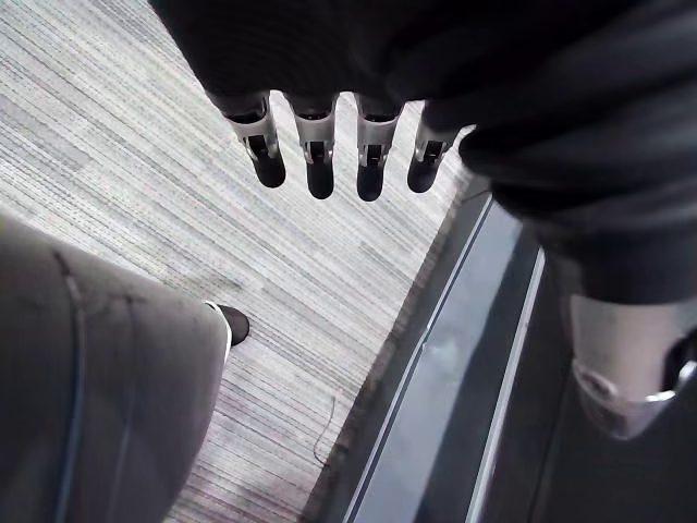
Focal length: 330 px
pixel (x=115, y=229) depth value: 492 millimetres
deeper object, pixel (x=131, y=320) vs pixel (x=7, y=446): pixel (x=131, y=320)
farthest of pixel (x=589, y=236) and pixel (x=240, y=444): pixel (x=240, y=444)
camera range to pixel (x=61, y=413): 103 millimetres
range pixel (x=180, y=159) to pixel (x=589, y=236): 613 millimetres
pixel (x=180, y=159) z-depth: 544 millimetres
